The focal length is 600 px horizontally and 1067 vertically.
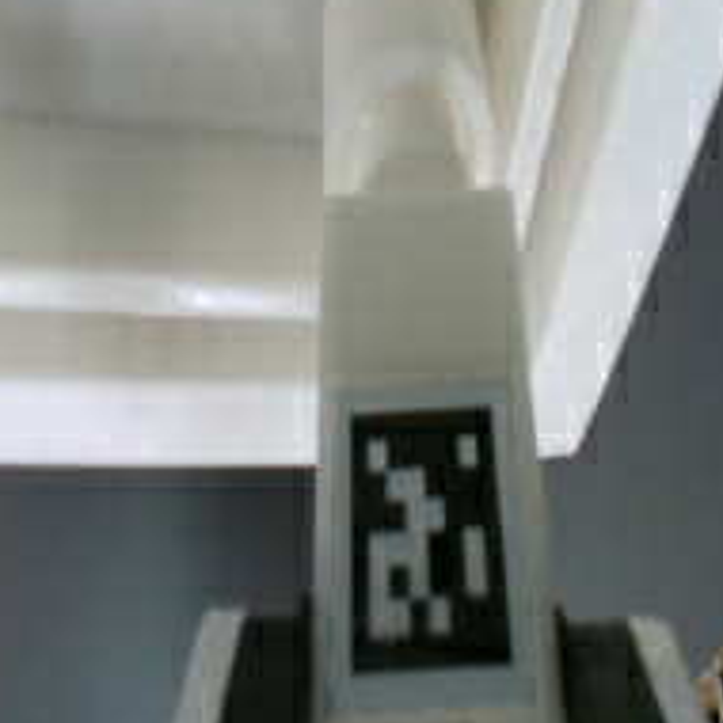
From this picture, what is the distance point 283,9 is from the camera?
12.6cm

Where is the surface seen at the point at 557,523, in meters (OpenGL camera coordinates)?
(0.077, -0.036, -0.235)

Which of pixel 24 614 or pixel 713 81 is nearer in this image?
pixel 713 81

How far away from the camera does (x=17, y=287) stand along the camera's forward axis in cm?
13.2

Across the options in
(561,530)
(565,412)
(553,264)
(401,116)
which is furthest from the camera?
(561,530)

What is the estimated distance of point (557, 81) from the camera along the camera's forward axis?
0.11 m

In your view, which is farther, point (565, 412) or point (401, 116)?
point (565, 412)

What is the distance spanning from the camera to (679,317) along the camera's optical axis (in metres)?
0.18

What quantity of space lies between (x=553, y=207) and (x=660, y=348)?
0.09 meters

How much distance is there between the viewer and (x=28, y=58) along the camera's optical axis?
13.1 cm

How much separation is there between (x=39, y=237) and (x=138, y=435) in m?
0.03

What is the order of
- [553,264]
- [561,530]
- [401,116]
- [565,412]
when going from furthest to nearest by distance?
[561,530] > [565,412] > [553,264] > [401,116]

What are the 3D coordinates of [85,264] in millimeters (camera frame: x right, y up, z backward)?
(-59, 12, -133)

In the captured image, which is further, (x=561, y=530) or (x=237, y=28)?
(x=561, y=530)

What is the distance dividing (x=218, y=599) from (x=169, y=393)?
0.13 m

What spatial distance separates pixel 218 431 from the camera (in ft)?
0.48

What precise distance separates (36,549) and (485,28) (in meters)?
0.20

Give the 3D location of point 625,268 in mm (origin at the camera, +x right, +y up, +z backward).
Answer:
(56, 11, -124)

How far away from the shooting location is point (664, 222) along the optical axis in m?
0.12

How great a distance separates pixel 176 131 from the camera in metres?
0.14

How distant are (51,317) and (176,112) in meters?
0.04

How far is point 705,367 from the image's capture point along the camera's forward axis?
7.56 inches

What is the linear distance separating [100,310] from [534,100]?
0.10m
